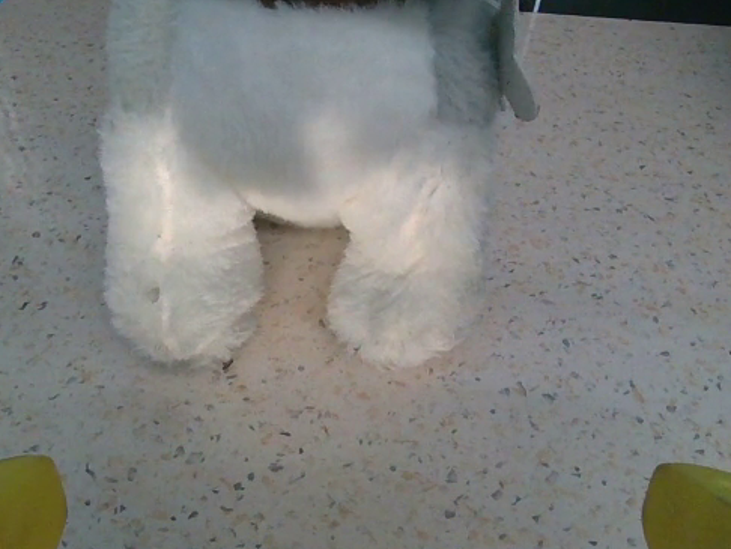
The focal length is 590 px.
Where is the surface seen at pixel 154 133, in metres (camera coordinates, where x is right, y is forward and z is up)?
(-0.058, 0.159, 0.039)

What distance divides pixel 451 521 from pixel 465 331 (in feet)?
0.21

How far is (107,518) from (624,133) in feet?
1.00

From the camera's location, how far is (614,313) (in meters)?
0.23

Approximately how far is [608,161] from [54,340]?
26.6 centimetres

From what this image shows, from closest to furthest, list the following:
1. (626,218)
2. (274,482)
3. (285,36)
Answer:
(285,36) < (274,482) < (626,218)

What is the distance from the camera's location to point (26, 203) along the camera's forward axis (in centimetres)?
25.5

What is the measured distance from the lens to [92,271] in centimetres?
22.9

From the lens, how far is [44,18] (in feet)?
1.26

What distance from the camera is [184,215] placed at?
0.556ft

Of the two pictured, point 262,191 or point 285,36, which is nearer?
point 285,36

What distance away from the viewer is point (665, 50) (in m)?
0.40

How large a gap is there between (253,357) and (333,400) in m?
0.03

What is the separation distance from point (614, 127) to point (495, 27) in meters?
0.20

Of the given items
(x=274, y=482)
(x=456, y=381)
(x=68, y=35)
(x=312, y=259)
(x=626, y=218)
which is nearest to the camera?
(x=274, y=482)

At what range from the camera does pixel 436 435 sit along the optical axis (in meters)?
0.19

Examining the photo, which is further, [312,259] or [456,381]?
[312,259]

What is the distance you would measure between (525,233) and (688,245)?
7.2 centimetres

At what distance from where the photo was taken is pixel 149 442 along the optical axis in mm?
180

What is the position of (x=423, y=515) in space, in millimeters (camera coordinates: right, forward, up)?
(17, 171, -70)

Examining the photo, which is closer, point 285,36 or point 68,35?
point 285,36

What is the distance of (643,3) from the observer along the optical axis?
0.44 meters

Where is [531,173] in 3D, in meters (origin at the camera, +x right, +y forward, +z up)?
(0.081, 0.291, 0.049)
